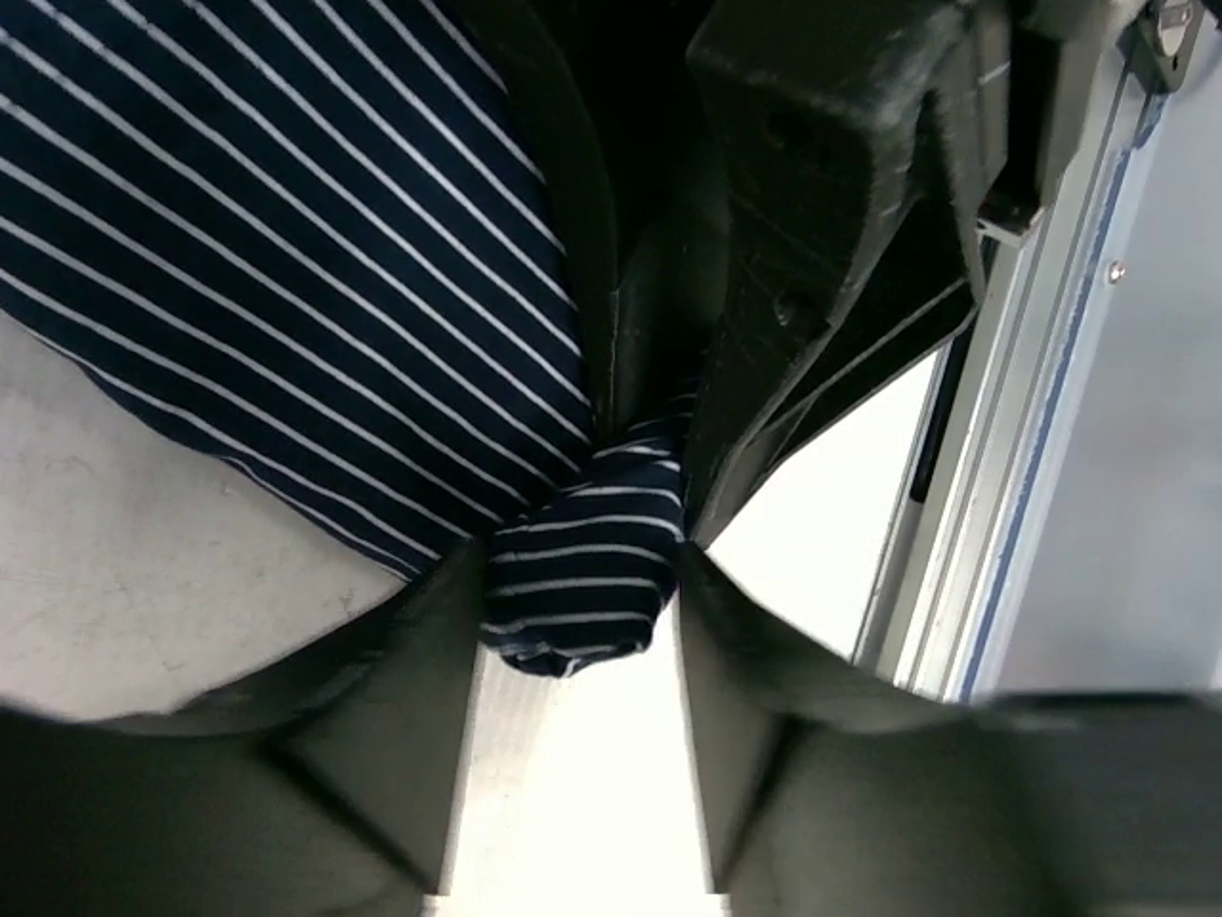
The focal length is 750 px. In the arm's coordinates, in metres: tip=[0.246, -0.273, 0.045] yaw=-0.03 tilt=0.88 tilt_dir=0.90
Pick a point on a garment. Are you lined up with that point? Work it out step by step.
Garment: at (273, 205)
Where the gripper would land, going straight down: (581, 553)
Gap right in the image: about -0.048 m
Gap up in the image: about 0.065 m
Image right, in the arm's axes = (cos(yaw), sin(yaw)) = (cos(-0.03), sin(-0.03)) = (1.000, -0.030)
Image up, in the arm's axes = (-sin(yaw), cos(yaw)) = (0.030, 1.000)
Move = gap right * image right + gap up * image up = -0.048 * (1.000, -0.030) + 0.065 * (0.030, 1.000) = (-0.046, 0.066) m
Goal = tip + move = (0.246, -0.273) + (-0.046, 0.066) = (0.200, -0.207) m
Length of the move = sqrt((-0.046)^2 + 0.066^2) = 0.080 m
Lined up (within 0.02 m)? 0.080 >= 0.02, so no
